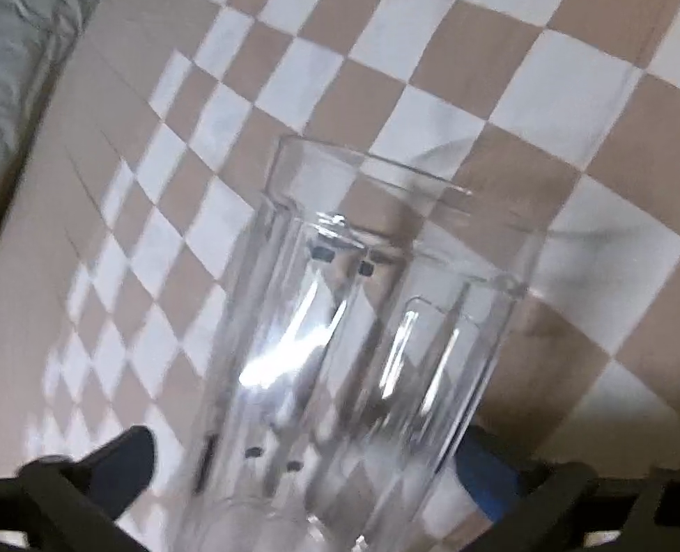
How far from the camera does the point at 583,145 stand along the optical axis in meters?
0.14

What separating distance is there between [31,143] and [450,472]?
33.20 inches

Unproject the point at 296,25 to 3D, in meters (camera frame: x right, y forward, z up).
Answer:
(-0.019, 0.229, 0.121)

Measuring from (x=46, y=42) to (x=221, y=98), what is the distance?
2.084 feet

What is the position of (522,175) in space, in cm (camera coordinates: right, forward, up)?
(5.7, 15.4, 3.2)

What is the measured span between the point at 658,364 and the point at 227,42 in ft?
0.84

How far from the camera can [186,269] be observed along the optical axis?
0.26 meters

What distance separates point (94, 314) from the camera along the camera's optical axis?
317 millimetres

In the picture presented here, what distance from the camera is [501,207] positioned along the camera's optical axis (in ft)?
0.52

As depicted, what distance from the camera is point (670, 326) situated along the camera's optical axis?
0.12 m

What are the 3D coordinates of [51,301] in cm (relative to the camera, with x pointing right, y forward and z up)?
(-35.3, 56.6, -2.8)

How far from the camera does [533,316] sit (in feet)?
0.48

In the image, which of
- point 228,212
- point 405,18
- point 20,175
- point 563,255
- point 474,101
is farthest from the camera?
point 20,175

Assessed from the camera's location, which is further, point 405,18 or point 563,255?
point 405,18

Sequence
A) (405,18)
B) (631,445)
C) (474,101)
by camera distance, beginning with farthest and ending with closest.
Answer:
(405,18), (474,101), (631,445)

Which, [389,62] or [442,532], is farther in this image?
[389,62]

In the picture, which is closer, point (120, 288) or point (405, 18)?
point (405, 18)

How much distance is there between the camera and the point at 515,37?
15.9 cm

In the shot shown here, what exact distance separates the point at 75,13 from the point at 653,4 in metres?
0.82

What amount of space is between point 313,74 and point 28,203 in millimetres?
665

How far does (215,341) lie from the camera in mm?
214

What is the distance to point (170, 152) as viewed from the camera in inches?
11.06

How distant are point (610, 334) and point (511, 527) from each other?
84mm
